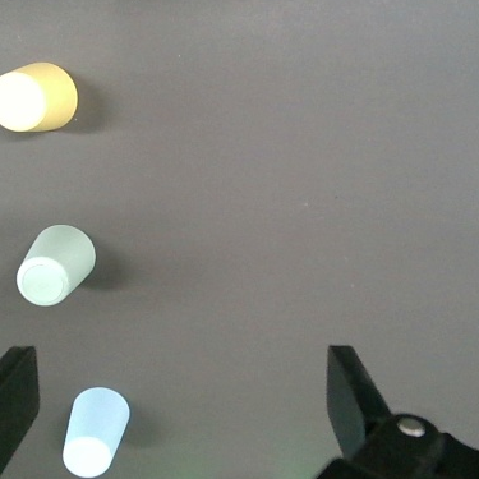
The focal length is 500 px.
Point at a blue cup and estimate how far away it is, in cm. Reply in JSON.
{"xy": [96, 433], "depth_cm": 57.6}
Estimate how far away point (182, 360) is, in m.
0.640
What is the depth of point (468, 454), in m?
0.104
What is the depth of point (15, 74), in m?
0.471
